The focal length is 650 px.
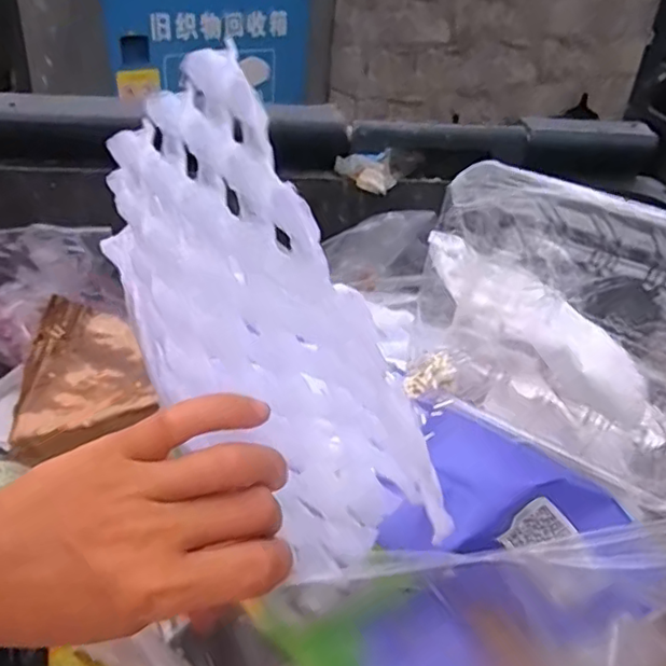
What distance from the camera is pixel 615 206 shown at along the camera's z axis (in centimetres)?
28.8

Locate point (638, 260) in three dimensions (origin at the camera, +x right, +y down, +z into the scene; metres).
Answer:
(0.149, -0.035, 0.319)

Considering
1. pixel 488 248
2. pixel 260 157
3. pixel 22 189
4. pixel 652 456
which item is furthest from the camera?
pixel 22 189

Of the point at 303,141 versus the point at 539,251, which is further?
the point at 303,141

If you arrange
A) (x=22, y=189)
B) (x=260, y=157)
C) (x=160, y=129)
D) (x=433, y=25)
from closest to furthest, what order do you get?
(x=260, y=157), (x=160, y=129), (x=22, y=189), (x=433, y=25)

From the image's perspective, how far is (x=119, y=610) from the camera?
21.6 cm

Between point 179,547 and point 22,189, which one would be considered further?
point 22,189

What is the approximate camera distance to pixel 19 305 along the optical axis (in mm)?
688

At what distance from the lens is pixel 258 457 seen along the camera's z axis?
24.1 centimetres

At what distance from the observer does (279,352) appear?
255 mm

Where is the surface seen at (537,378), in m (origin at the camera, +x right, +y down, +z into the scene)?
(0.110, 0.025, 0.353)

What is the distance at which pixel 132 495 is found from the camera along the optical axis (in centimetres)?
22.8

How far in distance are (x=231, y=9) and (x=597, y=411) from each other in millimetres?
2517

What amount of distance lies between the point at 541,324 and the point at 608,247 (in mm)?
63

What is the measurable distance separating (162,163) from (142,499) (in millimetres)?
122

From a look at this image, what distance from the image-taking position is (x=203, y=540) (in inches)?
8.99

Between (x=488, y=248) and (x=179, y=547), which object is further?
(x=488, y=248)

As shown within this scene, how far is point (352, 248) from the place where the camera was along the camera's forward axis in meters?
0.712

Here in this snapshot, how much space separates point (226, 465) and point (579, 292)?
0.207 m

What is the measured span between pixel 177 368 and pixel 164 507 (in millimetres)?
55

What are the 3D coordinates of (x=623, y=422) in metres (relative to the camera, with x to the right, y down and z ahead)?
(0.146, 0.045, 0.329)

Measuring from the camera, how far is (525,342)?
0.356 meters

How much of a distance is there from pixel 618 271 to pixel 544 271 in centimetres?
3.6
